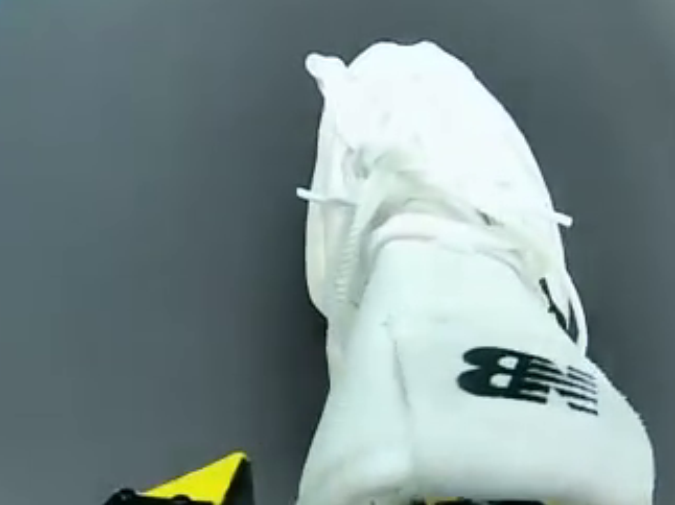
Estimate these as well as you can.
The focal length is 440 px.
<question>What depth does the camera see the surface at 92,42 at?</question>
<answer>25.2 centimetres</answer>
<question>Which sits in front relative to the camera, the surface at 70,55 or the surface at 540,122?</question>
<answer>the surface at 540,122</answer>
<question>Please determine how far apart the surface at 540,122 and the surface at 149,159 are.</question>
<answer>21.5 centimetres</answer>
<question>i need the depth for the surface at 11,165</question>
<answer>23.4 centimetres</answer>
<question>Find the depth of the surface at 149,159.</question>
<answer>22.5 centimetres</answer>
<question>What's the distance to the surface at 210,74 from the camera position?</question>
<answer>23.5 centimetres</answer>
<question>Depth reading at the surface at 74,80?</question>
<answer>24.5 centimetres</answer>
